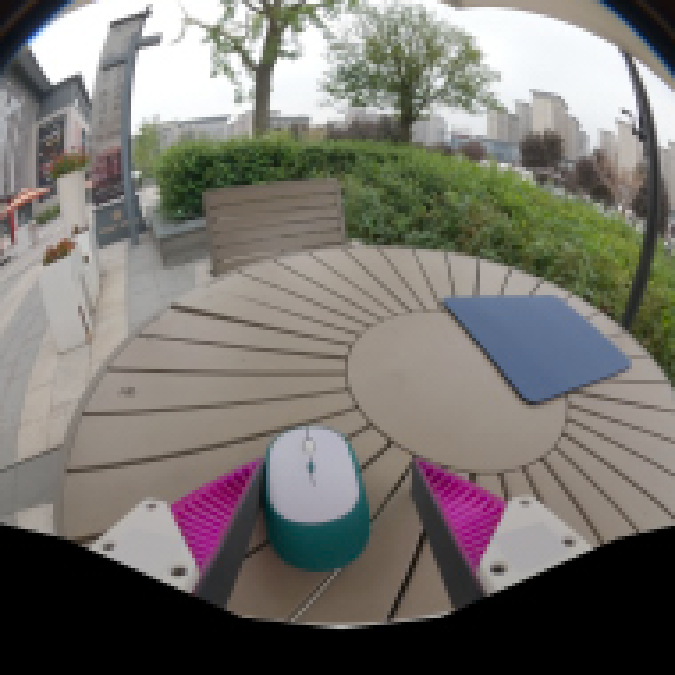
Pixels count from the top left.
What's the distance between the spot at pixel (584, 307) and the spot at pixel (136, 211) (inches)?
188.1 inches
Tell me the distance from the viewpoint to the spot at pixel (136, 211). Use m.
3.431 meters
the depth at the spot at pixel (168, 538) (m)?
0.071 meters
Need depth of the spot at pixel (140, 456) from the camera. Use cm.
19.2 centimeters
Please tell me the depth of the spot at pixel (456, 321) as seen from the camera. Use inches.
14.5 inches
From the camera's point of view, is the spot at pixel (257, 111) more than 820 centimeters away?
no
